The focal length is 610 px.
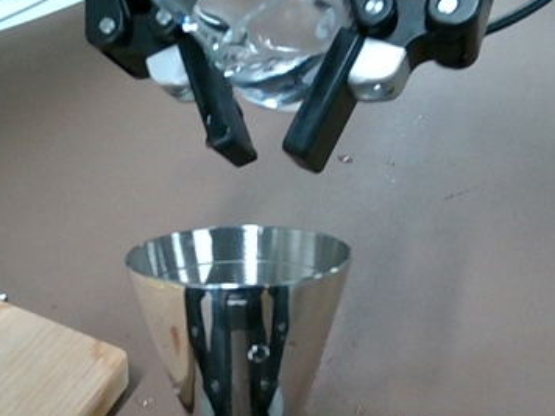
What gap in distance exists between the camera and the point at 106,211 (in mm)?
337

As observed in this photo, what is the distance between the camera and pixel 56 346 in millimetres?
231

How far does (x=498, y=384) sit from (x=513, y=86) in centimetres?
39.8

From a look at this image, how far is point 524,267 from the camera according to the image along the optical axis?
13.72 inches

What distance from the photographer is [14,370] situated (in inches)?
8.67

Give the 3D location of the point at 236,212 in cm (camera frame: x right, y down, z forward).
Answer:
(-2.4, 0.3, 35.3)

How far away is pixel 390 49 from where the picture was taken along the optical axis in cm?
18.0

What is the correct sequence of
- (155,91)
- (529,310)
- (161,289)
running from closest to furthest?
(161,289), (529,310), (155,91)

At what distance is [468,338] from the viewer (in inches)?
11.51

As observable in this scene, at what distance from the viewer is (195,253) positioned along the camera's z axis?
5.47 inches

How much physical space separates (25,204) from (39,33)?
258 millimetres

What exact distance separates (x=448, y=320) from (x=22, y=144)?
276mm

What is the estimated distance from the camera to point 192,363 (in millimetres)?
109

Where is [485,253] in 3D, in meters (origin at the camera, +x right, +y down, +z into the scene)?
(0.123, 0.027, 0.355)

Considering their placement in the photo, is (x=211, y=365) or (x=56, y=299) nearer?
(x=211, y=365)

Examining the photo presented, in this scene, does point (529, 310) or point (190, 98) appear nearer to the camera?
point (190, 98)

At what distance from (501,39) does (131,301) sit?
1.942 ft

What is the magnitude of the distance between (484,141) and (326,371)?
288 millimetres

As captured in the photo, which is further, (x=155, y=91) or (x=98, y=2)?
(x=155, y=91)

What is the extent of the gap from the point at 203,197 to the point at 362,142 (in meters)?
0.14

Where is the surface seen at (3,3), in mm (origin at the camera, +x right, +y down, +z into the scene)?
(-258, -192, 583)

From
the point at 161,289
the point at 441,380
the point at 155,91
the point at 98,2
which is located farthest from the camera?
the point at 155,91

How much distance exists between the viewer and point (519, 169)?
448 millimetres
